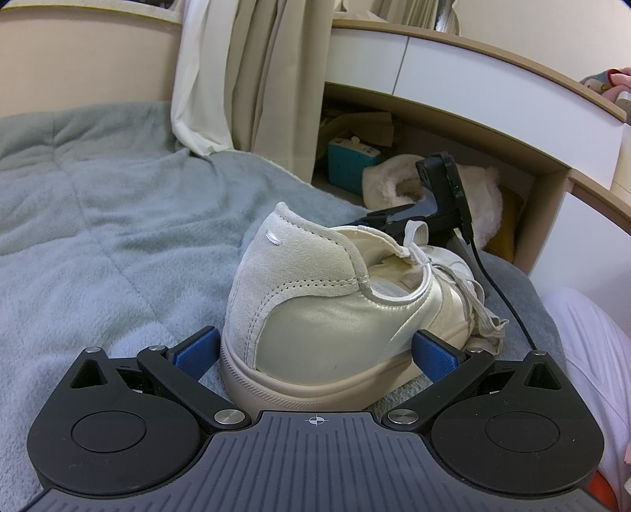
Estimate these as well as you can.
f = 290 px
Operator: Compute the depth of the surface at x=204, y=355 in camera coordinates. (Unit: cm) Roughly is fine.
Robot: 12
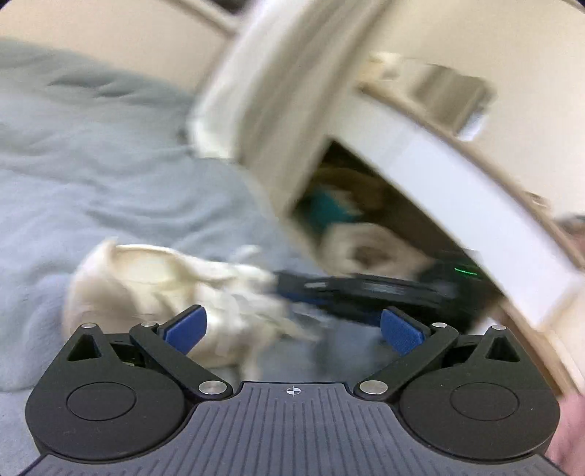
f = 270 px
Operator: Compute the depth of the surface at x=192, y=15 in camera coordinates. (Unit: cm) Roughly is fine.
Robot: 45
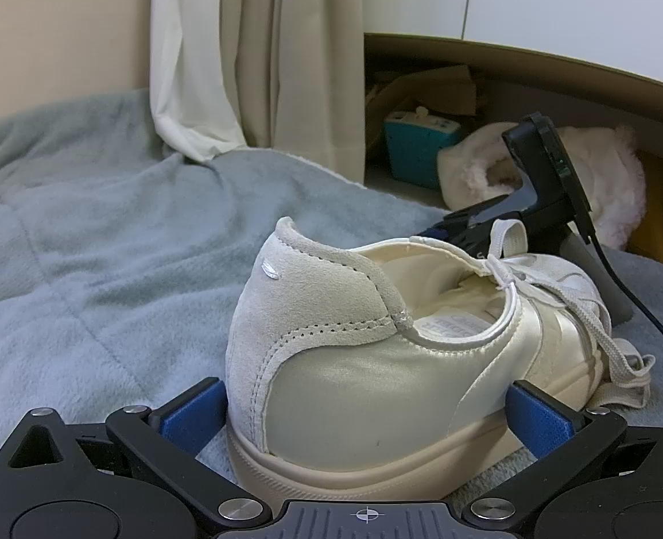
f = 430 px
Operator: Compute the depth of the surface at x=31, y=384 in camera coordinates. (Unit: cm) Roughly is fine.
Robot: 16
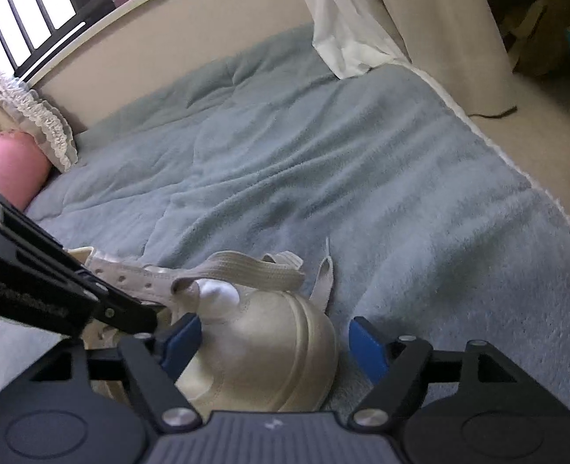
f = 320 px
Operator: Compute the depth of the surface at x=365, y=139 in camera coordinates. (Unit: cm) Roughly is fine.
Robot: 35
